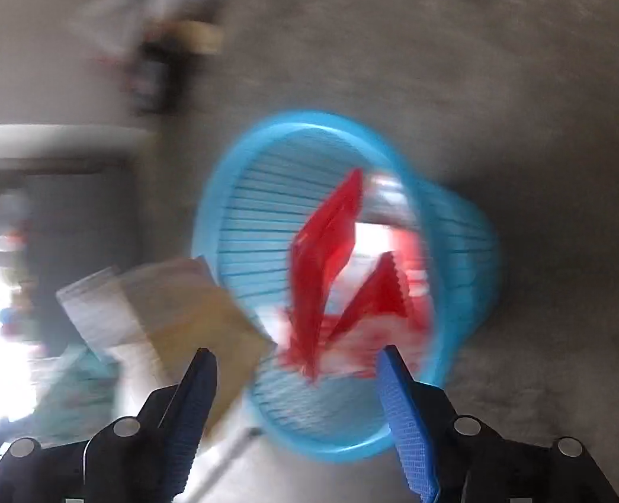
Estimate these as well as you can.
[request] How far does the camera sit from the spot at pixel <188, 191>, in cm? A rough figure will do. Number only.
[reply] 85
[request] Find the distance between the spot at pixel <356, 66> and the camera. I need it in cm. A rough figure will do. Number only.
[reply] 48
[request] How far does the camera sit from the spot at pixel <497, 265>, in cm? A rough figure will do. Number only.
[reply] 36
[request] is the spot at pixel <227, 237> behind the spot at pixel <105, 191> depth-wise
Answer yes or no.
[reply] No.
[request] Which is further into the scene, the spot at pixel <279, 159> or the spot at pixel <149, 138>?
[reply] spot at pixel <149, 138>
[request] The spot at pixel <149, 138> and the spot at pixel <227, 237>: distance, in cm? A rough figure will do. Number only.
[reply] 86
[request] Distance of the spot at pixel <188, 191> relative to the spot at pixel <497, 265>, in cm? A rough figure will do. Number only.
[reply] 72
